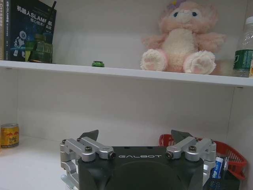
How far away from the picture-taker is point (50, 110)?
0.732 meters

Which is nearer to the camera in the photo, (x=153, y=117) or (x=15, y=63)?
(x=15, y=63)

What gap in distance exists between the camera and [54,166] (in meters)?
0.534

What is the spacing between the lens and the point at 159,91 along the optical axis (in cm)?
62.7

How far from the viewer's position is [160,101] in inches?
24.73

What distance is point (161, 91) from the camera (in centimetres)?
62.5

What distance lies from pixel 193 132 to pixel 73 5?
2.391 ft

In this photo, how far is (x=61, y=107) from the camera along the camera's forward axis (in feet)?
2.363

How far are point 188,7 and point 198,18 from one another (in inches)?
1.83

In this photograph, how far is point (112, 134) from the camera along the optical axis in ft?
2.229

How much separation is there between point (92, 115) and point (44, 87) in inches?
10.43

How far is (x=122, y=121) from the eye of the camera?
2.185ft

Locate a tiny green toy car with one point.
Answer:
(97, 64)

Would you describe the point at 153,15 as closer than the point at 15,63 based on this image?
No

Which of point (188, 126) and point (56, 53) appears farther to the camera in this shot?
point (56, 53)

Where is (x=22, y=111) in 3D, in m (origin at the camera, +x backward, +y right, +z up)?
(-0.764, -0.516, -0.069)

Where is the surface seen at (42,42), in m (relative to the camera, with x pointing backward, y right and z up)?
(-0.575, -0.313, 0.204)

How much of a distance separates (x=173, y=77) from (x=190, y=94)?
0.259 meters
